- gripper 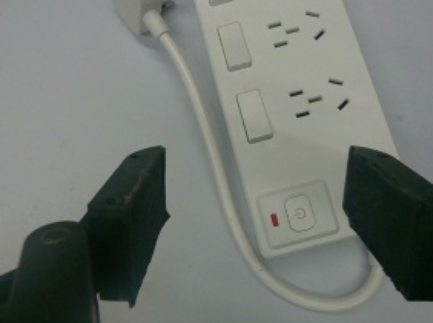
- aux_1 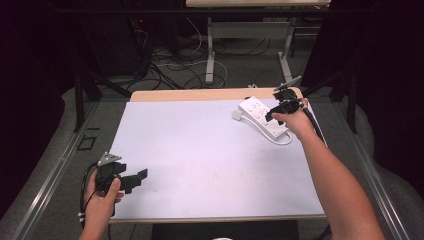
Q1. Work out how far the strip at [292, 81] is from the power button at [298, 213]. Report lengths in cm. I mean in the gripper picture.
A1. 7.3 cm

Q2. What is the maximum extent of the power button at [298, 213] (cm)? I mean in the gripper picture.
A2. 1.8 cm

